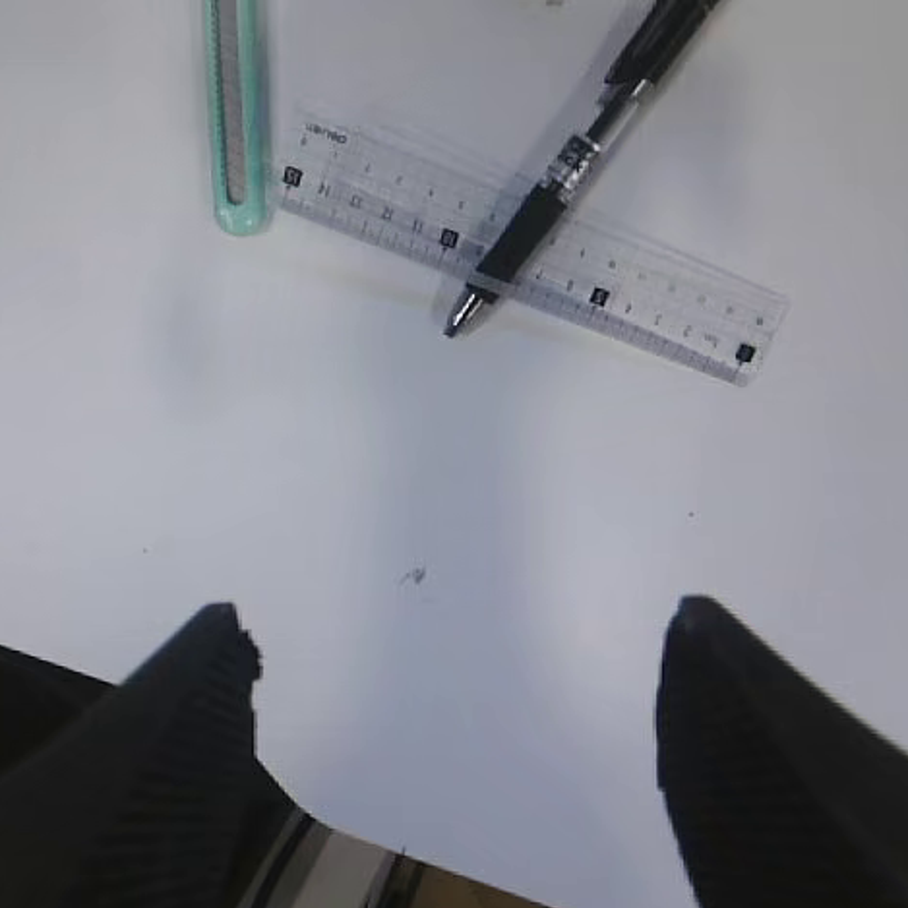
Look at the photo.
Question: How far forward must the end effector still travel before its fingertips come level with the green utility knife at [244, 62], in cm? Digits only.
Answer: 21.5

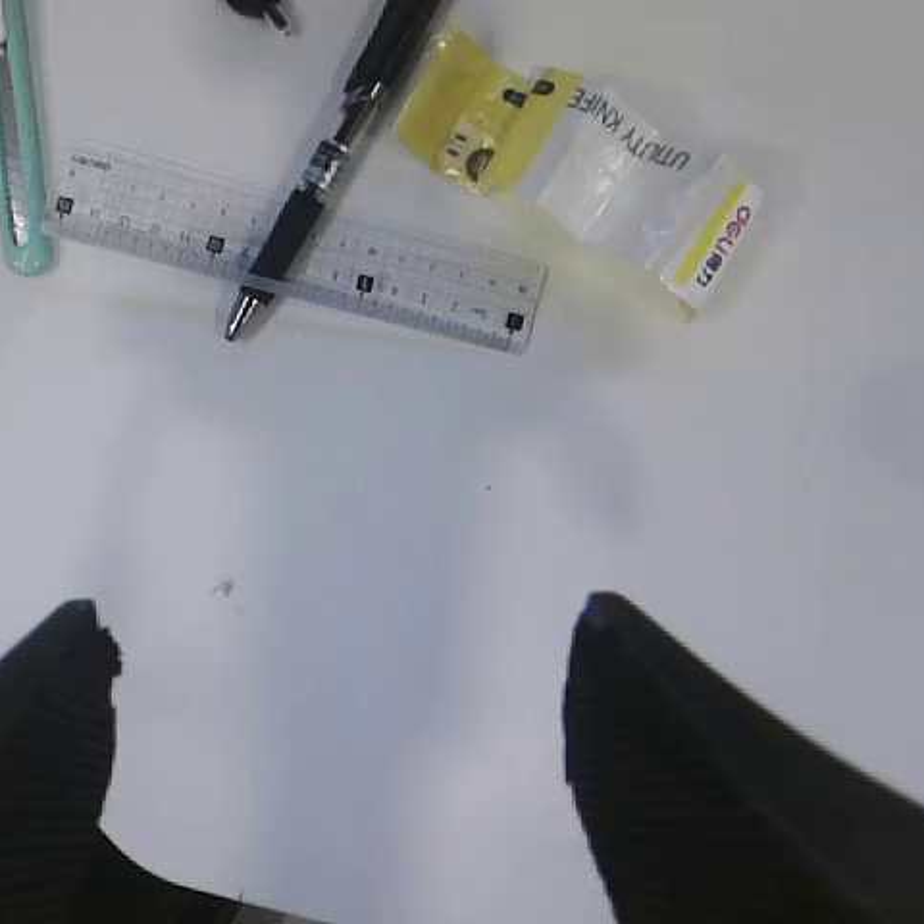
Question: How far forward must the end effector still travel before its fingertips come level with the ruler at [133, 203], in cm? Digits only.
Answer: 21.0

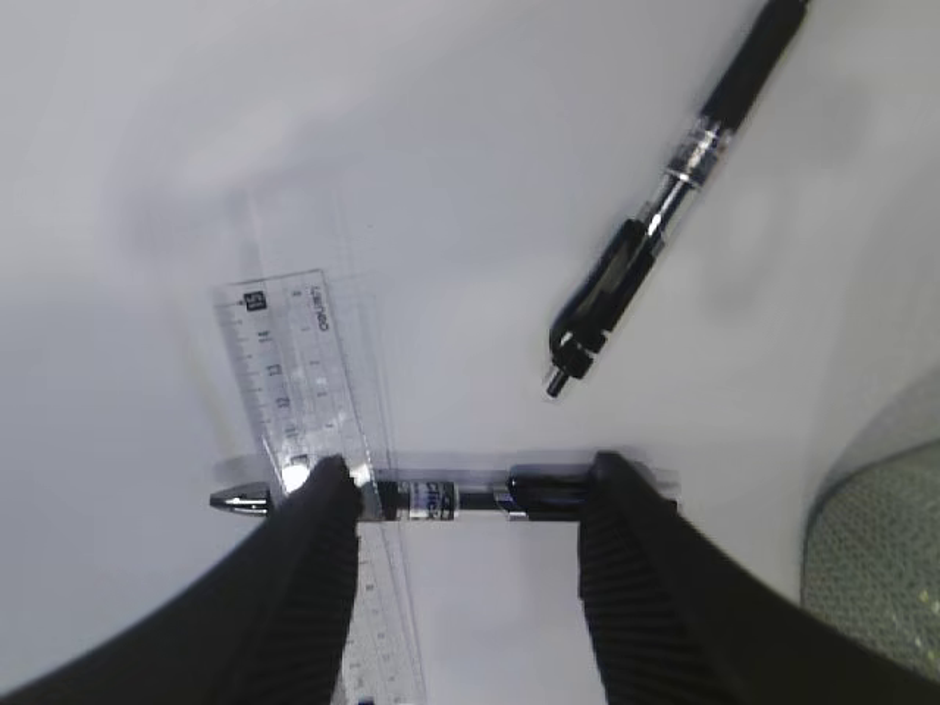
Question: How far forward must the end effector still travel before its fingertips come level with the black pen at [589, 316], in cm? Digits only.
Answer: 9.7

